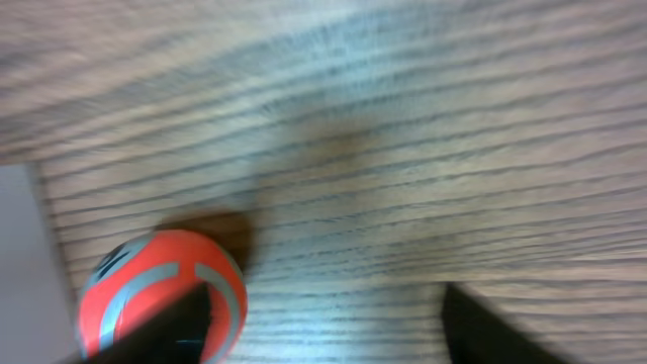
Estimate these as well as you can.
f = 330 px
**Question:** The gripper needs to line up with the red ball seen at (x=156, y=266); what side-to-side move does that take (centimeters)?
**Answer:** left by 5.3

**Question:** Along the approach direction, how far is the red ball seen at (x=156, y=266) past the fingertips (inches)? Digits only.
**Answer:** 0.5

